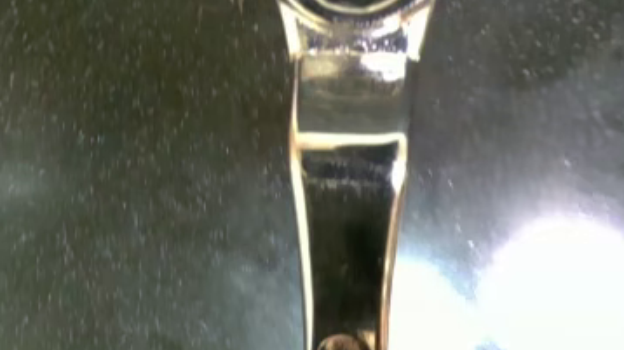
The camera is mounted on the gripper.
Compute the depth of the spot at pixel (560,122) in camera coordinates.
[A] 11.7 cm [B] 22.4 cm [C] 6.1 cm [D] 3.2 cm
[B]
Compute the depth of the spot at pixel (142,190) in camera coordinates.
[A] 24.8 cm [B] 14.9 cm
[A]
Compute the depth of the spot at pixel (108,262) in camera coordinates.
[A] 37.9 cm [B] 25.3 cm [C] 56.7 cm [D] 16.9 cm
[B]
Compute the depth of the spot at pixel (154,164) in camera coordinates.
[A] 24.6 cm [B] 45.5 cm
[A]
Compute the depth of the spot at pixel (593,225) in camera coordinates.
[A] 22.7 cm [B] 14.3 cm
[A]
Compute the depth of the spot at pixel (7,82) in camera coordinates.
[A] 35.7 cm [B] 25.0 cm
[B]
